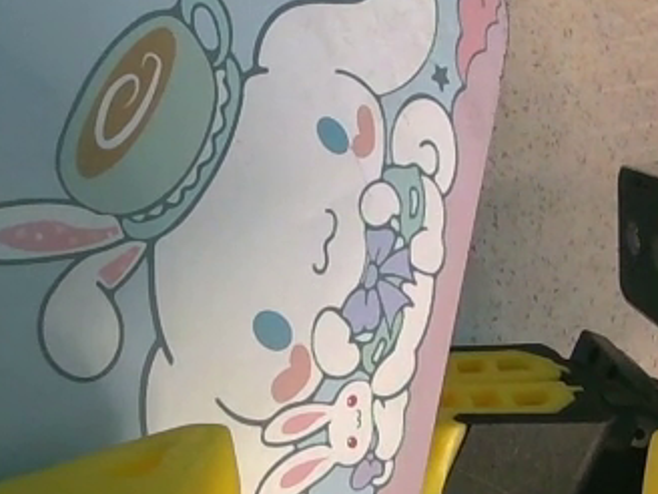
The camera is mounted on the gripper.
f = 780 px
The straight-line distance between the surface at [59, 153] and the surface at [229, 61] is 31 mm.
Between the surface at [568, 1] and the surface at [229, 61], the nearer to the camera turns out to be the surface at [229, 61].
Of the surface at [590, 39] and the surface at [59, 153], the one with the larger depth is the surface at [590, 39].
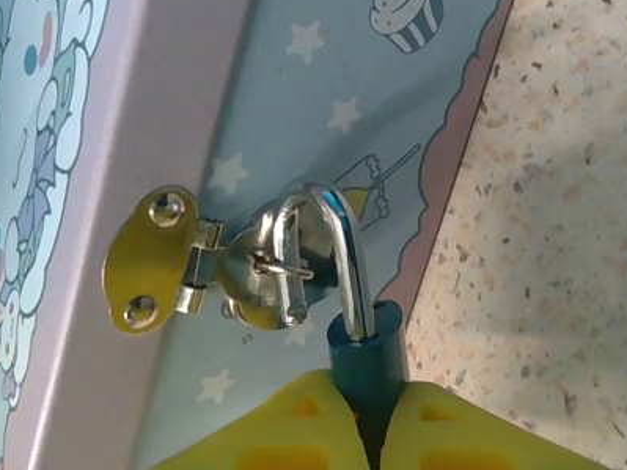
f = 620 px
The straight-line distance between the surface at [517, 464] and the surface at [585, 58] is 75 mm.
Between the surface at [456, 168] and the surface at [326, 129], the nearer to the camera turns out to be the surface at [326, 129].
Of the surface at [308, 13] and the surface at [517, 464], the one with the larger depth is the surface at [308, 13].
